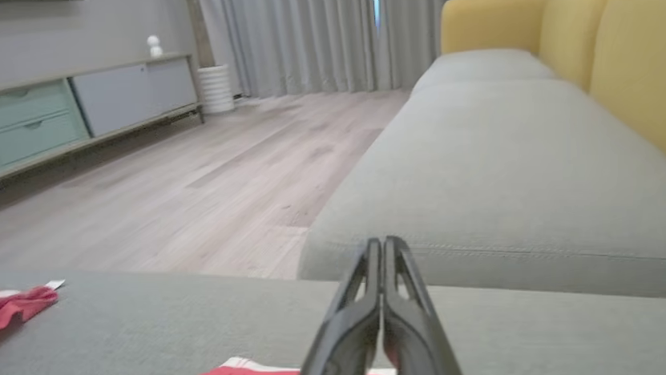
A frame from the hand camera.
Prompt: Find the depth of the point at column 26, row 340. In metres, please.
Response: About 0.339 metres.

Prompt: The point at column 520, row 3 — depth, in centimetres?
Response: The camera is 219.7 centimetres from the point at column 520, row 3.

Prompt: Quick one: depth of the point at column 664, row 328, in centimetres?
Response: 25.0 centimetres, roughly.

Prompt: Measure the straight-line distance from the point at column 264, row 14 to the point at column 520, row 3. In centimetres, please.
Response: 223.3 centimetres or so.

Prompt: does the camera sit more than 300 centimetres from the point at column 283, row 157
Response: No

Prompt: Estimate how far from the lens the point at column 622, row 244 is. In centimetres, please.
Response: Approximately 39.2 centimetres.

